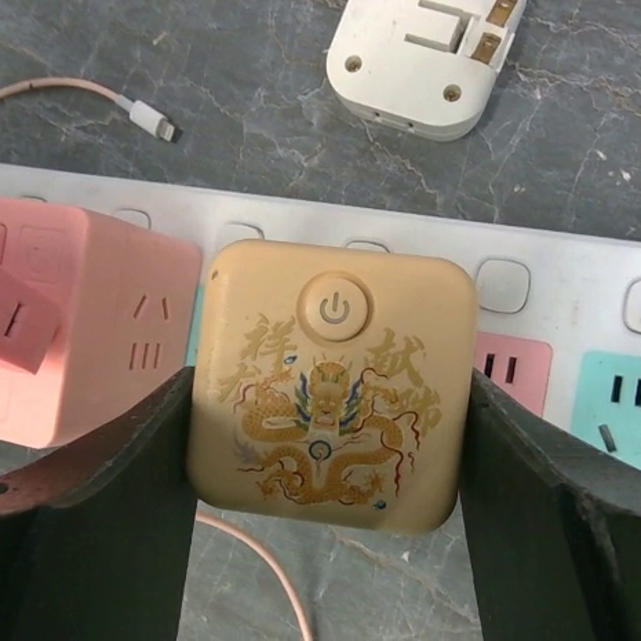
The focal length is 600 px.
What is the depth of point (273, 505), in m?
0.115
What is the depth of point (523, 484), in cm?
9.1
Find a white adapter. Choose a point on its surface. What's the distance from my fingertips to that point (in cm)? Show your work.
Where the fingertips would meet: pixel (329, 379), depth ≈ 15.0 cm
White adapter: pixel (422, 40), depth ≈ 19.9 cm
Forward = object depth − fingertip depth = 19.9 − 15.0 = 4.9 cm
Right of the fingertips ≈ 3.1 cm
Down from the fingertips ≈ -10.8 cm
Straight-line distance = √(forward² + right² + down²) = √(4.9² + 3.1² + (-10.8)²) = 12.3 cm
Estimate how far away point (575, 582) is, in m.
0.071
